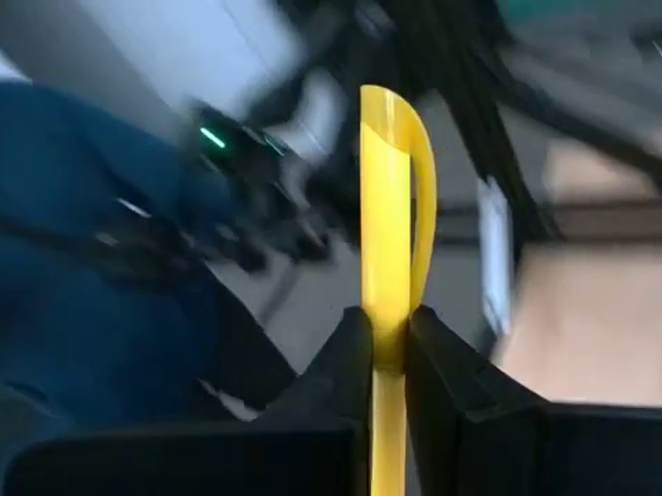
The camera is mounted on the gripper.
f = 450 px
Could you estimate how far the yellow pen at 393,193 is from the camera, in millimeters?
96
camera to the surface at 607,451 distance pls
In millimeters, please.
34
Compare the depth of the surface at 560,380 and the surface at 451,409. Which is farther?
surface at 560,380
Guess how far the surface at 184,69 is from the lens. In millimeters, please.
2988
